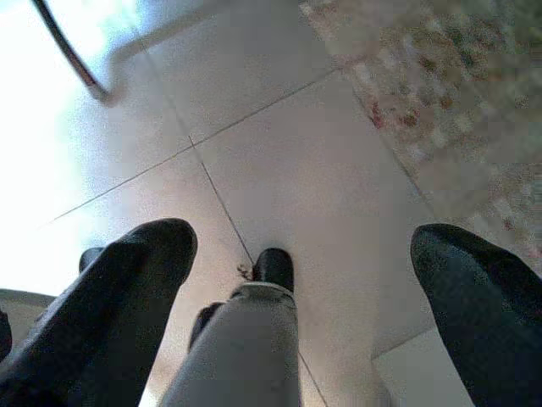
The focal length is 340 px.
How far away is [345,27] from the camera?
2.093ft

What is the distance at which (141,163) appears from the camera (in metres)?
0.63

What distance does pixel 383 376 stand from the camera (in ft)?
1.84

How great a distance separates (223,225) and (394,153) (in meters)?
0.34

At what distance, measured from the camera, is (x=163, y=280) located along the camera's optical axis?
0.253 feet

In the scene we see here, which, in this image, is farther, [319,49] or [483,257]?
[319,49]

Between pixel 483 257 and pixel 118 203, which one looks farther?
pixel 118 203

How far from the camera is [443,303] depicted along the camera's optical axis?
0.280 feet

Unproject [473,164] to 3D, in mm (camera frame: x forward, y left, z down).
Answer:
(619, -371, -63)

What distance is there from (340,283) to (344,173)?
0.656ft

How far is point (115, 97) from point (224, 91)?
20.8cm

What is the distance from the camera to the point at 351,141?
627mm

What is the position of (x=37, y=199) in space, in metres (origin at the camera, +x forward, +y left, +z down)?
(0.632, 0.438, 0.001)

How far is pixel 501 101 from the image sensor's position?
2.045 feet

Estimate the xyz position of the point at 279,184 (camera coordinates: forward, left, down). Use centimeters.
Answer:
(62.4, -1.4, -2.7)

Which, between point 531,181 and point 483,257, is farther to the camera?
point 531,181

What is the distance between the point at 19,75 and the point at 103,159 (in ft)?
0.78

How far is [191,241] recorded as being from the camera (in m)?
0.10

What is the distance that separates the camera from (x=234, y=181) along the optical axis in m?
0.63

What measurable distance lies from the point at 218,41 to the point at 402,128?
1.255 ft

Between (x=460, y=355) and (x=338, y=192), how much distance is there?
551 millimetres
